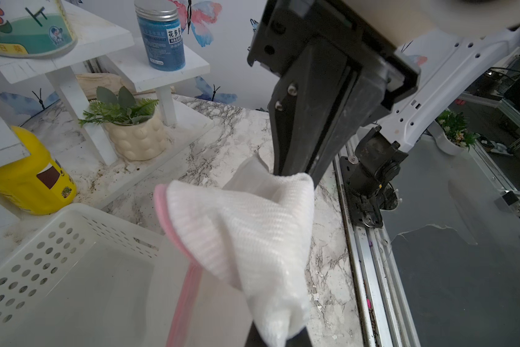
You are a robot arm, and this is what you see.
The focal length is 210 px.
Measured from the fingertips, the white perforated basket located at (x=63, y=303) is 356 mm away.
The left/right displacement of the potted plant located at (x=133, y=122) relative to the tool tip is 255 mm left.
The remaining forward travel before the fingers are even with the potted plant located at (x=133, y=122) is 322 mm.
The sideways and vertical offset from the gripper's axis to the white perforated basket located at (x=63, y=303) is 288 mm left and 168 mm down.
